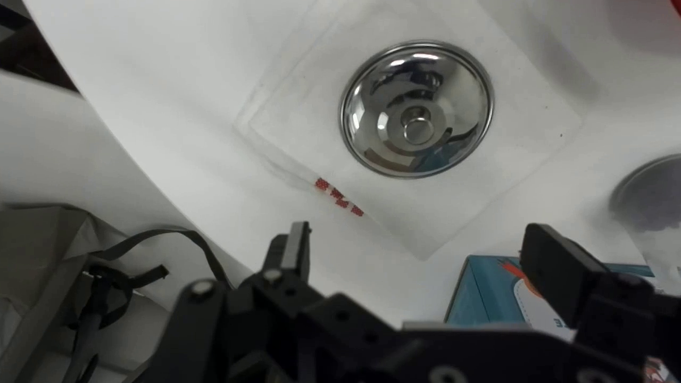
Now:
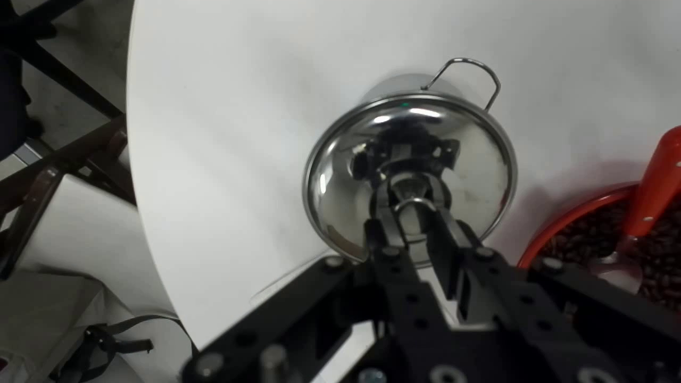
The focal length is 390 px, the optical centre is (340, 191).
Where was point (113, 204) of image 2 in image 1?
[51, 93]
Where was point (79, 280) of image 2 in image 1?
[56, 210]
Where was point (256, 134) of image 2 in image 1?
out of view
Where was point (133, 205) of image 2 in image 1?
[78, 93]
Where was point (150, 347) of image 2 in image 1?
[165, 272]
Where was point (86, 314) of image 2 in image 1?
[76, 244]
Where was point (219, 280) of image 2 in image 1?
[185, 106]
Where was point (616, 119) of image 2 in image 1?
out of view
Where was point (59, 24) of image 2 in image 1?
out of view
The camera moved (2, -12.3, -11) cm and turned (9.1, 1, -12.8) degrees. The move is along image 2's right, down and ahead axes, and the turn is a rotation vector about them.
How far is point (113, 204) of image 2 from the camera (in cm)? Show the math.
In image 1: (51, 93)
Lens distortion: small
Without the rotation = (51, 93) rotated by (-9.1, -1, 12.8) degrees = (73, 96)
Disparity in y = 96 − 204 = -108 px
Pixels from centre = 96 − 191 = -95 px
Depth = (focal length × move down − pixels from centre × move ahead) / disparity = (390 × (-12.3) − (-95) × (-11)) / (-108) = (-4797 − 1045) / (-108) = -5842 / (-108) = 54.1 cm
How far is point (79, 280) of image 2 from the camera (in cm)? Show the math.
In image 1: (56, 210)
Lens distortion: small
Without the rotation = (56, 210) rotated by (-9.1, -1, 12.8) degrees = (39, 207)
Disparity in y = 207 − 280 = -73 px
Pixels from centre = 207 − 191 = 16 px
Depth = (focal length × move down − pixels from centre × move ahead) / disparity = (390 × (-12.3) − 16 × (-11)) / (-73) = (-4797 − (-176)) / (-73) = -4621 / (-73) = 63.3 cm
